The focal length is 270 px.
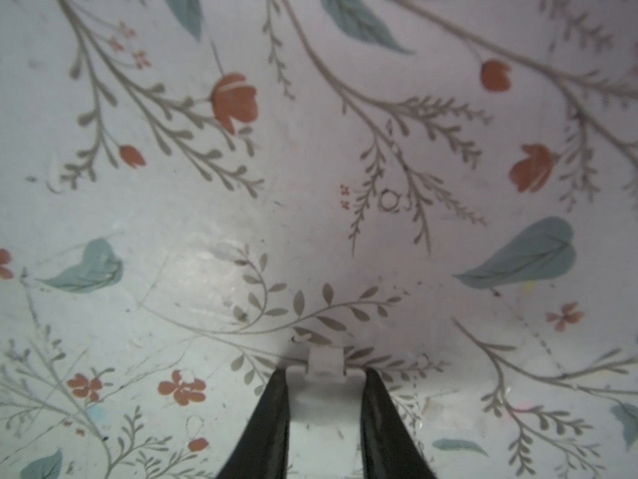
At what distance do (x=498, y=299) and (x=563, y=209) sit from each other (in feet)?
0.10

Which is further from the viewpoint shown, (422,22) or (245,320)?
(245,320)

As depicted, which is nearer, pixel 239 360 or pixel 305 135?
pixel 305 135

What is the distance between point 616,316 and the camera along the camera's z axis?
84 mm

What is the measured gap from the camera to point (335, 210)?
0.243 ft

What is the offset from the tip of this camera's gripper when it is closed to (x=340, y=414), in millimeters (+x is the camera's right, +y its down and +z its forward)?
(6, 10, 1)

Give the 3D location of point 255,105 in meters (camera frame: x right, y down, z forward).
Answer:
(-0.015, -0.031, 0.065)

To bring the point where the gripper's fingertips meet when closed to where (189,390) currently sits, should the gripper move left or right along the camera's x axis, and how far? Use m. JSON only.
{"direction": "left", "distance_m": 0.049}

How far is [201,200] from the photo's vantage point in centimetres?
7.4

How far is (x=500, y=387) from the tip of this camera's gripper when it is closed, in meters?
0.06

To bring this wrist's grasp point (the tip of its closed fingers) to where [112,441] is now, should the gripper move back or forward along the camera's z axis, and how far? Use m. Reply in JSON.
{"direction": "forward", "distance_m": 0.017}

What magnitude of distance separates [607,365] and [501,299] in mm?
51

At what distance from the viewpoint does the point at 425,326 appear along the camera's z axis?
88mm

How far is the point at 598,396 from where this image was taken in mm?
97

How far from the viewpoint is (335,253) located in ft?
0.26

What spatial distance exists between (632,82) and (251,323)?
118 millimetres

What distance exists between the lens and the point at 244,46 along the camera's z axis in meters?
0.06

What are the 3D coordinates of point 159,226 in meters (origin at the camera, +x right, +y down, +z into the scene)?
(-0.045, -0.004, 0.078)

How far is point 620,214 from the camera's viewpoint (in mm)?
72

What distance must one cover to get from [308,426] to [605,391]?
0.360 feet

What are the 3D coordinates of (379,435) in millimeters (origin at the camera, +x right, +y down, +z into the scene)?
(15, 45, 66)

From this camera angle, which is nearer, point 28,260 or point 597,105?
point 597,105

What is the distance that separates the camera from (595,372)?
0.304 ft

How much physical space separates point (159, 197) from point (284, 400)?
0.06 metres

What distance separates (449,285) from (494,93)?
5.0 centimetres
